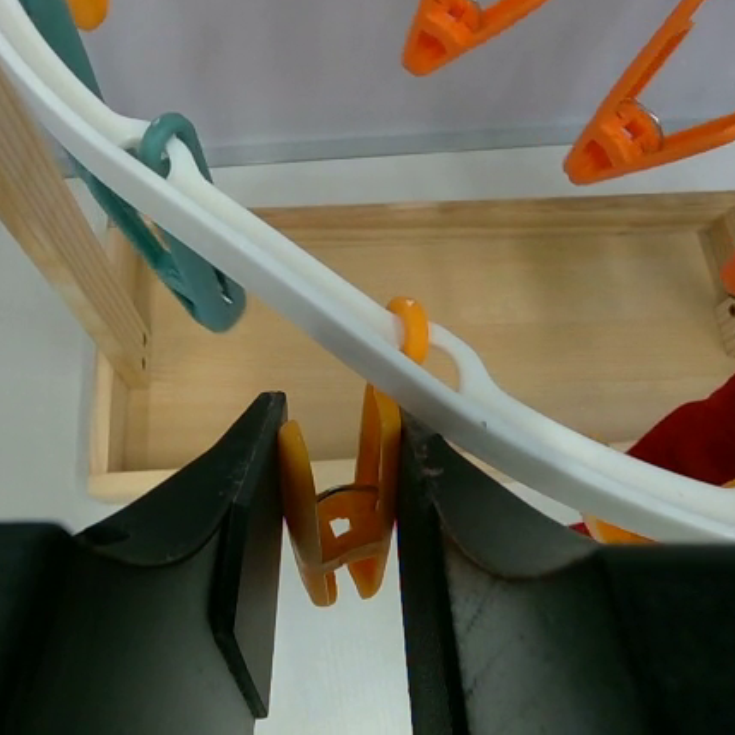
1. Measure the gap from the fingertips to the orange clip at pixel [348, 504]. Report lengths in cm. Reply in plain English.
About 2.5 cm from the orange clip at pixel [348, 504].
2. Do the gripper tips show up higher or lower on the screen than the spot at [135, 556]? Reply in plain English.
In the image, the gripper tips appear higher than the spot at [135, 556].
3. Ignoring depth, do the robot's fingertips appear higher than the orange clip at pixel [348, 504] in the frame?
Yes.
